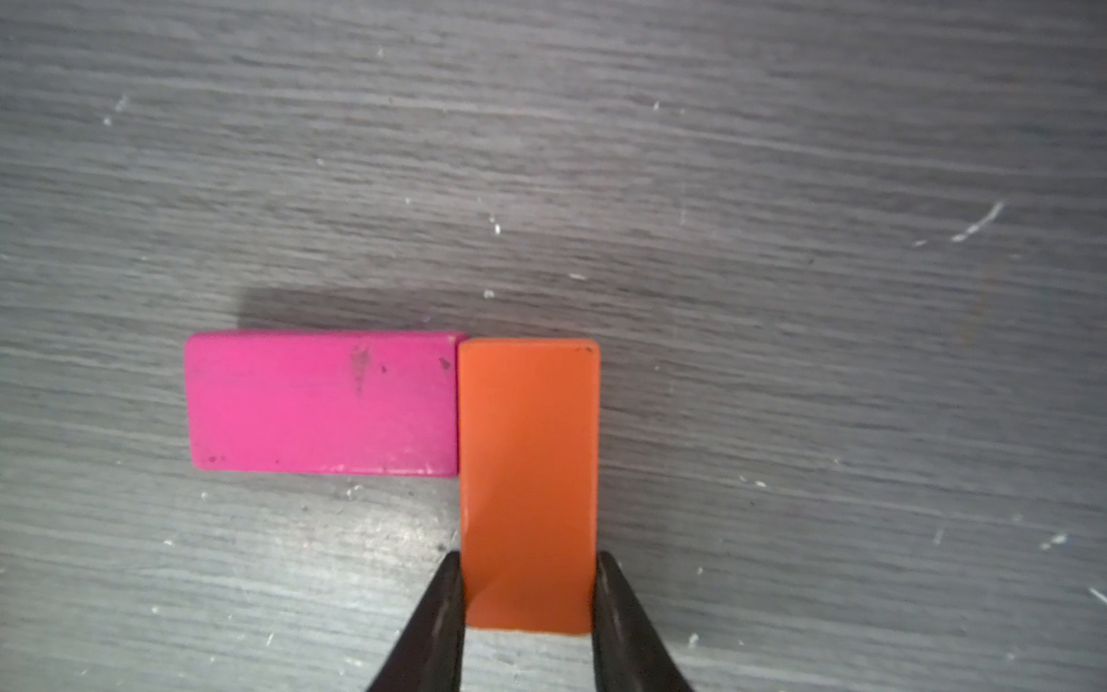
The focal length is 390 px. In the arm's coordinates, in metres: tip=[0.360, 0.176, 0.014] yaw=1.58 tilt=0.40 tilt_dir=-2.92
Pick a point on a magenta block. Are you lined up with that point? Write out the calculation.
Magenta block: at (301, 402)
Where the gripper would land: (536, 569)
Offset right in the image ≈ -0.049 m
Offset up in the image ≈ 0.039 m
Image right, in the arm's axes = (cos(yaw), sin(yaw)) = (cos(1.58), sin(1.58)) = (-0.009, 1.000)
Image up, in the arm's axes = (-sin(yaw), cos(yaw)) = (-1.000, -0.009)
Move = offset right × image right + offset up × image up = -0.049 × (-0.009, 1.000) + 0.039 × (-1.000, -0.009) = (-0.039, -0.049) m
Goal = tip + move = (0.360, 0.176) + (-0.039, -0.049) = (0.321, 0.127) m
Distance to move = √((-0.039)² + (-0.049)²) = 0.063 m
Lined up (within 0.02 m)? 0.063 ≥ 0.02, so no
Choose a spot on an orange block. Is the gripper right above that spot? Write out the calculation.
Orange block: at (528, 383)
Where the gripper would land: (536, 569)
Offset right in the image ≈ -0.001 m
Offset up in the image ≈ 0.045 m
Image right, in the arm's axes = (cos(yaw), sin(yaw)) = (cos(1.58), sin(1.58)) = (-0.009, 1.000)
Image up, in the arm's axes = (-sin(yaw), cos(yaw)) = (-1.000, -0.009)
Move = offset right × image right + offset up × image up = -0.001 × (-0.009, 1.000) + 0.045 × (-1.000, -0.009) = (-0.045, -0.001) m
Goal = tip + move = (0.360, 0.176) + (-0.045, -0.001) = (0.315, 0.175) m
Distance to move = √((-0.045)² + (-0.001)²) = 0.045 m
Lined up (within 0.02 m)? 0.045 ≥ 0.02, so no
